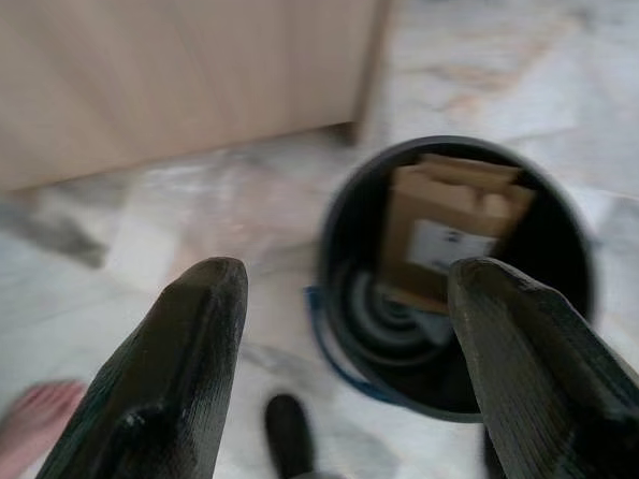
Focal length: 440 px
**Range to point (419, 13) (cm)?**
Looking through the camera, point (419, 13) is about 85.2 centimeters away.

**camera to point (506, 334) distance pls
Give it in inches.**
The distance between the lens and point (506, 334) is 2.9 inches.

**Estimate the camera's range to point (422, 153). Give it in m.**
The depth of point (422, 153) is 0.486 meters.

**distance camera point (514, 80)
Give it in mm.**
The distance between the lens and point (514, 80) is 828 millimeters.

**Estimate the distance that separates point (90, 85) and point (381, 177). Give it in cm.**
As the crow flies, point (90, 85) to point (381, 177) is 33.6 centimeters.

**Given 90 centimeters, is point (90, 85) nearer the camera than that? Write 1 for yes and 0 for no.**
1

